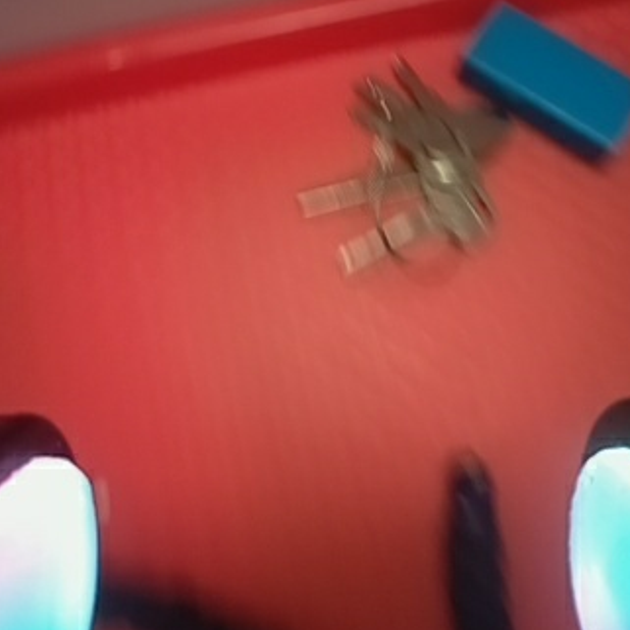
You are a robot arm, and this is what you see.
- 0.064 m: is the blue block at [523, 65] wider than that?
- no
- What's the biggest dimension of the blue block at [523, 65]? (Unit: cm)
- 6.4 cm
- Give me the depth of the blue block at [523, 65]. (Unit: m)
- 0.232 m
